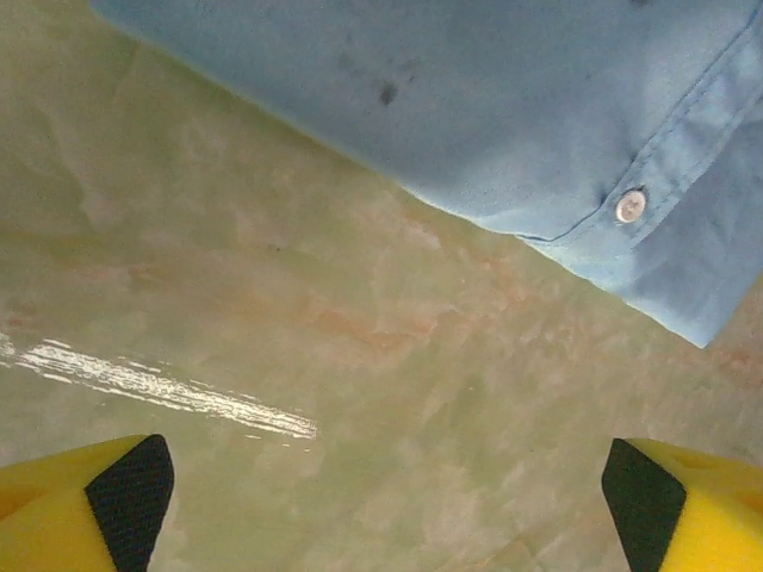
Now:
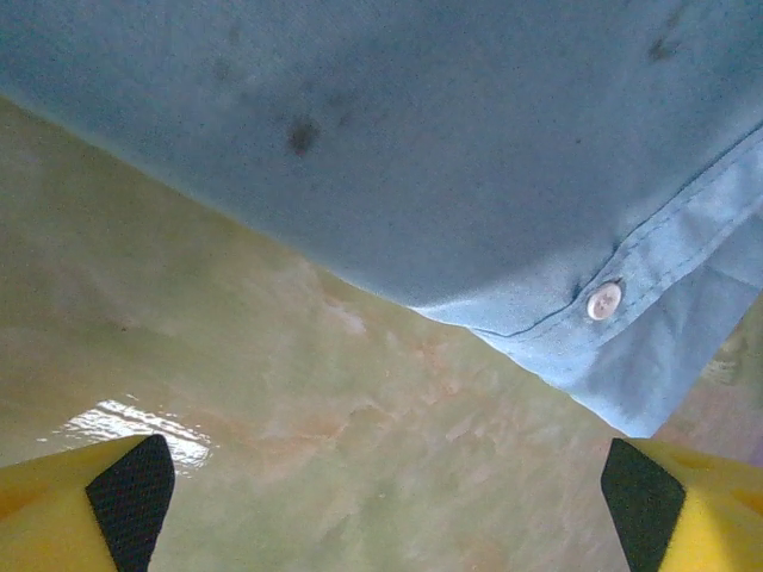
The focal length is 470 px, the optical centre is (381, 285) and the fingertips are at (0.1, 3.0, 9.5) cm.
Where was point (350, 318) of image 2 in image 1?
[428, 237]
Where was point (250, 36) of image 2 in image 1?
[357, 38]
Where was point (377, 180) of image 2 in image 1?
[437, 116]
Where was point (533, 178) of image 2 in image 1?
[553, 110]
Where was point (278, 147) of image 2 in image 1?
[374, 101]
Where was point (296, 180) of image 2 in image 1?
[384, 122]
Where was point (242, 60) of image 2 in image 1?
[352, 52]
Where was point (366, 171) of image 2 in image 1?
[429, 111]
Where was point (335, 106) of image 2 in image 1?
[406, 70]
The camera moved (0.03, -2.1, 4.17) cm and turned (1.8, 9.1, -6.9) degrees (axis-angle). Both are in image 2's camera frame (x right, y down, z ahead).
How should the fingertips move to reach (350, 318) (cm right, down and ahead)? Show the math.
Match in image 1: (428, 237)
Lens distortion: small
With the camera's turn undone = (428, 237) rotated by (-1.8, -9.1, 6.9) degrees = (358, 254)
Shift in y = 254 − 318 = -64 px
Pixels from centre = 254 − 285 = -31 px
Depth = (focal length × move down − pixels from centre × move ahead) / shift = (470 × (-2.1) − (-31) × 4.17) / (-64) = (-987 − (-129.27)) / (-64) = -857.73 / (-64) = 13.4 cm
Right of the camera = (x − centre x) × depth / focal length = (350 − 381) × 13.4 / 470 = -0.9 cm
Down from the camera = (y − centre y) × depth / focal length = (318 − 285) × 13.4 / 470 = 0.9 cm
Offset = (right, down, depth) − fingertips = (-0.9, 0.9, 13.4) − (0.1, 3.0, 9.5) = (-1.0, -2.1, 3.9) cm
If I closed now, would that point be between the fingertips? no
